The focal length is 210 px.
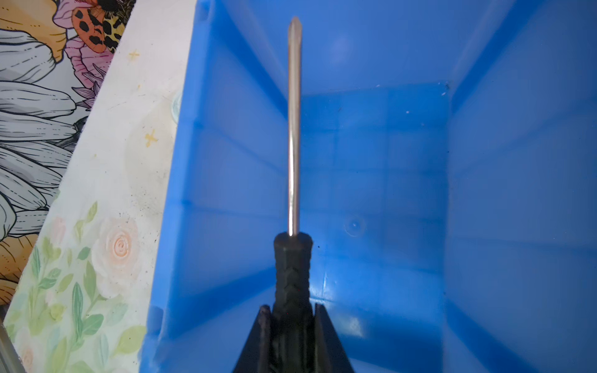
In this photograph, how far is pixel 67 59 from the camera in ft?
1.078

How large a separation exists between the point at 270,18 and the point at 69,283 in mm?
404

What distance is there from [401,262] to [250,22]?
17.9 centimetres

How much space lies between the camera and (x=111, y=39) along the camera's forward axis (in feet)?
1.190

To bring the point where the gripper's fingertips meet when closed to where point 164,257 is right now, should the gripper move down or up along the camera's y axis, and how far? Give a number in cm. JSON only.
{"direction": "up", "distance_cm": 2.5}

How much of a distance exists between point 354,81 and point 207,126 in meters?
0.128

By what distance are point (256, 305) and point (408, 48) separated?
0.195 meters

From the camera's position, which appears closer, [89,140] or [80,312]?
[80,312]

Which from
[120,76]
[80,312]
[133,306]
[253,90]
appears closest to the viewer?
[253,90]

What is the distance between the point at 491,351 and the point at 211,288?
0.132 m

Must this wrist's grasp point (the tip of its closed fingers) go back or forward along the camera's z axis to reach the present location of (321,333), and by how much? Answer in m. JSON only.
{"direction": "back", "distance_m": 0.025}

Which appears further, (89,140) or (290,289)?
(89,140)

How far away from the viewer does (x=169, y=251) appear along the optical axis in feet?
0.298

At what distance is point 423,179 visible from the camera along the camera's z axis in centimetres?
15.7

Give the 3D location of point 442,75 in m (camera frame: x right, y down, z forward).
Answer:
(0.108, -0.081, 0.151)

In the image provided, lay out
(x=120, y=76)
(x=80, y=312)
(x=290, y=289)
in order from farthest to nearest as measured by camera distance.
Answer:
(x=120, y=76) → (x=80, y=312) → (x=290, y=289)

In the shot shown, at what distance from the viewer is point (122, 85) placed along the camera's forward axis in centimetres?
30.7

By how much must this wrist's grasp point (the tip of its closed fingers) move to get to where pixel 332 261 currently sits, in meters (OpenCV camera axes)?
(0.034, 0.001, 0.078)

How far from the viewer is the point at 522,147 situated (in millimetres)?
78

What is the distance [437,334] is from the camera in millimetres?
144

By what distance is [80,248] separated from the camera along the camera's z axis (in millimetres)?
292

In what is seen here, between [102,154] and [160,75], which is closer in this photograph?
[160,75]

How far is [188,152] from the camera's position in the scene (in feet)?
0.310

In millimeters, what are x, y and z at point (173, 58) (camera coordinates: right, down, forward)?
(-160, -170, 277)

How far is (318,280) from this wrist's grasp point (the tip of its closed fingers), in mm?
85

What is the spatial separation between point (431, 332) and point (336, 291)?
68 mm

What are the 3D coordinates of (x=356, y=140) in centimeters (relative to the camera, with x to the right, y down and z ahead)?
(5.4, -4.3, 17.7)
